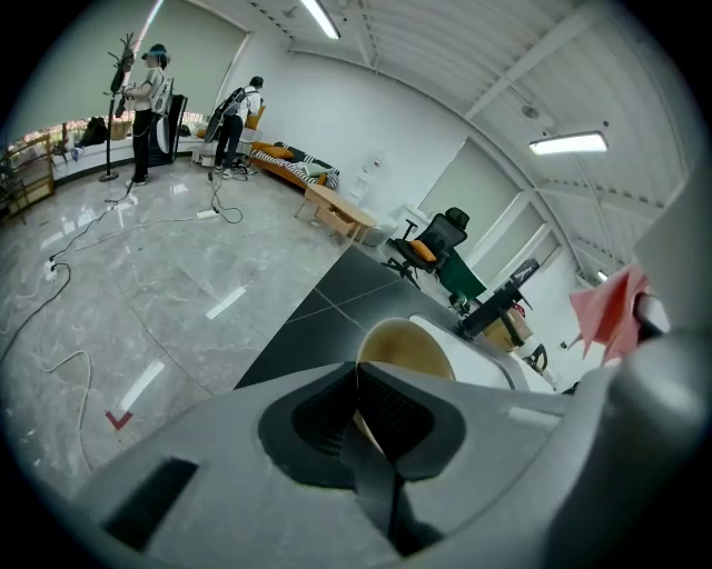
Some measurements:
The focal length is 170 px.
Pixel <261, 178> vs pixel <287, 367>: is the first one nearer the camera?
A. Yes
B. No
B
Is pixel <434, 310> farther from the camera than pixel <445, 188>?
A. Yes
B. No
B
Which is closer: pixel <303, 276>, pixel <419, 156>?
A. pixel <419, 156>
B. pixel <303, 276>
B
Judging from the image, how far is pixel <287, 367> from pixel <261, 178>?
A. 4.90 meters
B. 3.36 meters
B
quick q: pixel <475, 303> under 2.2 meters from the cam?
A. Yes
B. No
B
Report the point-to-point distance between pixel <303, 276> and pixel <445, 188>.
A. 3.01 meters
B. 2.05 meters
A
